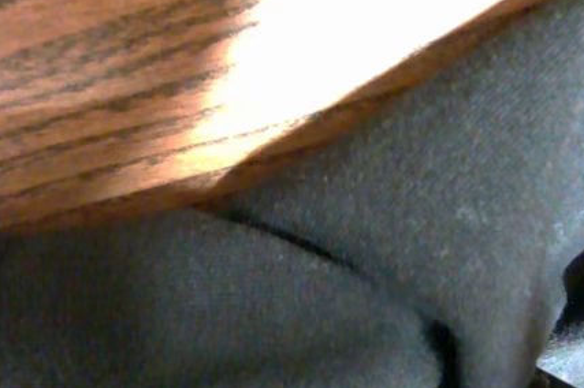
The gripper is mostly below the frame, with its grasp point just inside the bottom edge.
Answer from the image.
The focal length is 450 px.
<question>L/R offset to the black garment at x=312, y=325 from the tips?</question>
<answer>0.005 meters right.</answer>
